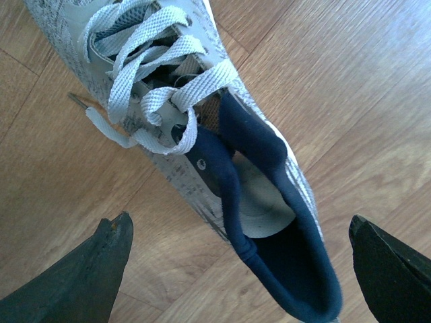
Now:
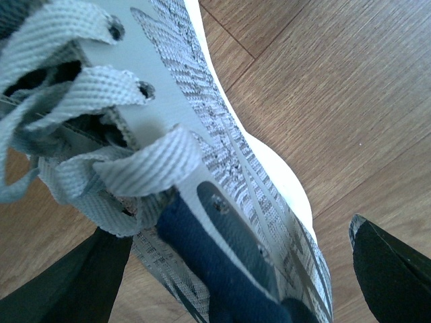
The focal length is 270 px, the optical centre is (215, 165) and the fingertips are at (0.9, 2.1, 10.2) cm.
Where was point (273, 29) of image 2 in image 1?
[261, 33]
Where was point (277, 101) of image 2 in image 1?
[267, 83]
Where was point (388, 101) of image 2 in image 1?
[343, 80]
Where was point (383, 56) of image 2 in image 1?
[336, 49]
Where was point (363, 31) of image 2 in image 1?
[321, 32]
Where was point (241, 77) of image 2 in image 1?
[240, 66]
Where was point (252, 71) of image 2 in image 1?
[248, 62]
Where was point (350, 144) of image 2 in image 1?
[321, 114]
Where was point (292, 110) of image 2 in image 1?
[278, 90]
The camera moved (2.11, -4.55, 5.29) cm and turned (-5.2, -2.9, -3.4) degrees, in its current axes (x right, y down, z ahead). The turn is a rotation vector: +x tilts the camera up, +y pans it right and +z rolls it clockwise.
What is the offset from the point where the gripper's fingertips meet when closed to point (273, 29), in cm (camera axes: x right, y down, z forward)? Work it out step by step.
In image 1: (261, 33)
Lens distortion: small
With the camera's turn undone = (261, 33) rotated by (5.2, 2.9, 3.4) degrees = (287, 3)
Parallax in y = 3 − 29 = -26 px
Pixels from centre = 3 − 165 = -162 px
Depth = (focal length × move down − pixels from centre × move ahead) / parallax = (270 × (-4.55) − (-162) × 5.29) / (-26) = (-1228.5 − (-856.98)) / (-26) = -371.52 / (-26) = 14.3 cm
Right of the camera = (x − centre x) × depth / focal length = (273 − 215) × 14.3 / 270 = 3.1 cm
Down from the camera = (y − centre y) × depth / focal length = (29 − 165) × 14.3 / 270 = -7.2 cm
From the fingertips = (right, down, depth) − fingertips = (3.1, -7.2, 14.3) − (0.9, 2.1, 10.2) = (2.2, -9.3, 4.1) cm
Between the fingers? no
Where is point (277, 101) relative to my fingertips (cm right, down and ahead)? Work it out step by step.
In image 1: (267, 83)
Lens distortion: small
With the camera's turn undone = (267, 83) rotated by (5.2, 2.9, 3.4) degrees = (289, 58)
Parallax in y = 58 − 101 = -43 px
Pixels from centre = 58 − 165 = -107 px
Depth = (focal length × move down − pixels from centre × move ahead) / parallax = (270 × (-4.55) − (-107) × 5.29) / (-43) = (-1228.5 − (-566.03)) / (-43) = -662.47 / (-43) = 15.4 cm
Right of the camera = (x − centre x) × depth / focal length = (277 − 215) × 15.4 / 270 = 3.5 cm
Down from the camera = (y − centre y) × depth / focal length = (101 − 165) × 15.4 / 270 = -3.7 cm
From the fingertips = (right, down, depth) − fingertips = (3.5, -3.7, 15.4) − (0.9, 2.1, 10.2) = (2.6, -5.8, 5.2) cm
Between the fingers? no
